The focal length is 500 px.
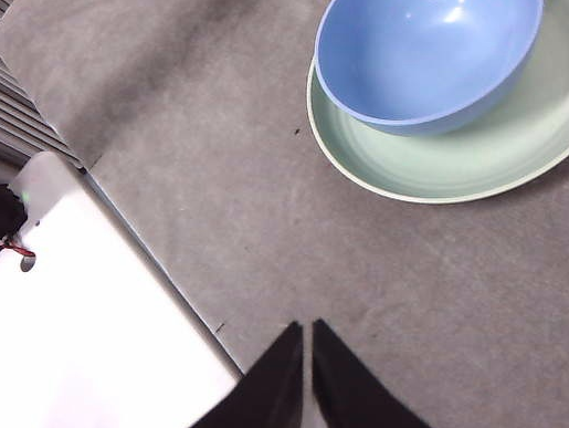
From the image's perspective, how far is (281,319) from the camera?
1.101 feet

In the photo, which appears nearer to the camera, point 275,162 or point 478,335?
point 478,335

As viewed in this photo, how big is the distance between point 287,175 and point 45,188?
0.26 meters

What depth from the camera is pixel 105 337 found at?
15.59 inches

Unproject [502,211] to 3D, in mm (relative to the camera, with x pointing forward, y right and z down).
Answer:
(293, 130, -1)

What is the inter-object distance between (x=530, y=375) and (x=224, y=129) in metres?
0.28

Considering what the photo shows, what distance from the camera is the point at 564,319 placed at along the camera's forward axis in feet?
0.85

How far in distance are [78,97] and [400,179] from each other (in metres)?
0.36

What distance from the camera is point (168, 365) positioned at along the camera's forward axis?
36.2 cm

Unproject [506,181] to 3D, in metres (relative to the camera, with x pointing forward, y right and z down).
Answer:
(0.279, 0.126, -0.018)

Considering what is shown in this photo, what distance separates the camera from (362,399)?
0.08 metres

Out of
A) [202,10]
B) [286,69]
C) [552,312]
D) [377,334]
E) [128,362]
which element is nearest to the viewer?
[552,312]

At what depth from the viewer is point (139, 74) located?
488 mm

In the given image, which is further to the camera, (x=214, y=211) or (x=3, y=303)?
(x=3, y=303)

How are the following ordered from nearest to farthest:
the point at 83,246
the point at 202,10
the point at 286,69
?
the point at 286,69, the point at 83,246, the point at 202,10

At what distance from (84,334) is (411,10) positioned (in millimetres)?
348

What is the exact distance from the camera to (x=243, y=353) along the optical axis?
0.34 metres

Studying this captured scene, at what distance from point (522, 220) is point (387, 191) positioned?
0.262 ft

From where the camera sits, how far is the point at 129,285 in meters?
0.40

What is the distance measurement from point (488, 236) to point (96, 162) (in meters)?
0.35

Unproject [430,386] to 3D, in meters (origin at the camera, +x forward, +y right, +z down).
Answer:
(0.280, 0.083, 0.098)

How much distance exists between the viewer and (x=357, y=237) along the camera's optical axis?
1.087 feet

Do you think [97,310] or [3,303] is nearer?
[97,310]
